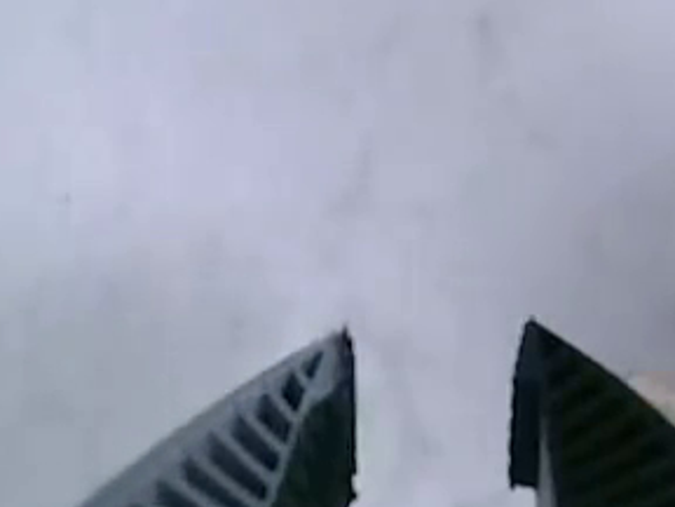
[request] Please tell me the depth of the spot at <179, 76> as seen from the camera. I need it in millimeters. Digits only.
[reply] 220
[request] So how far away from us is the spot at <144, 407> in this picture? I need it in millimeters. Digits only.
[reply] 206
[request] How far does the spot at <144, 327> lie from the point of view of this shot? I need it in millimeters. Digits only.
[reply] 210
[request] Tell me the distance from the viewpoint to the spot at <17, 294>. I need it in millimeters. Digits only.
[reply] 213
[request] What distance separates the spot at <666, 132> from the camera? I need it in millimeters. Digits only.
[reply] 208
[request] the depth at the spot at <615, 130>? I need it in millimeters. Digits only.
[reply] 209
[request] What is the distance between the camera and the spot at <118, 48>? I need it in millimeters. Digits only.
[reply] 222
